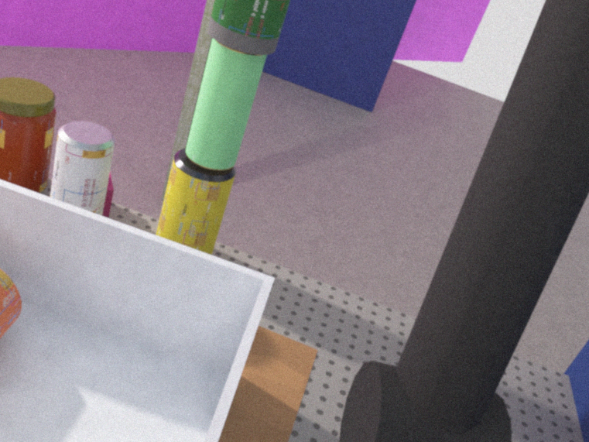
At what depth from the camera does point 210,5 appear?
6.638ft

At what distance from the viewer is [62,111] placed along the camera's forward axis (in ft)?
8.904

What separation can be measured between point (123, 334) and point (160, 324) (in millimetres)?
41

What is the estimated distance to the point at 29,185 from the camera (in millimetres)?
736

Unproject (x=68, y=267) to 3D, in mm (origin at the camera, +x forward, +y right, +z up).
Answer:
(584, -200, -41)

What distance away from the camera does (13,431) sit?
502mm

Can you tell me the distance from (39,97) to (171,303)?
0.935ft

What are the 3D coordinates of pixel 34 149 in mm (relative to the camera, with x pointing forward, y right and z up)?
(713, -280, 77)

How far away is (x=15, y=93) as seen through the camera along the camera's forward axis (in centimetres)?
69.4

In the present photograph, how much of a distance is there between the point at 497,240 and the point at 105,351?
37.2 cm

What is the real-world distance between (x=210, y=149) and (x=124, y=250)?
0.483ft

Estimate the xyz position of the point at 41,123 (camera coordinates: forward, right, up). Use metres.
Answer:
(0.700, -0.268, 0.103)

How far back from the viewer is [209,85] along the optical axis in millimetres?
629

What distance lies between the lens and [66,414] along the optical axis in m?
0.528

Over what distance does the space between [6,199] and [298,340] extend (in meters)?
0.314

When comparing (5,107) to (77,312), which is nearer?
(77,312)

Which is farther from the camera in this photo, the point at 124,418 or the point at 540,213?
the point at 124,418

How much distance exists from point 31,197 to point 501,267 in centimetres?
38.3

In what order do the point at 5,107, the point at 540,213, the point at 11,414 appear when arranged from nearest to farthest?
the point at 540,213
the point at 11,414
the point at 5,107

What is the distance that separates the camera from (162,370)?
1.954ft

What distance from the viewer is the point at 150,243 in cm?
55.6

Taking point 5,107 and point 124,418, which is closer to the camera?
point 124,418

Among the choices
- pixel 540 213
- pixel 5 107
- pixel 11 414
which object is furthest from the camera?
pixel 5 107
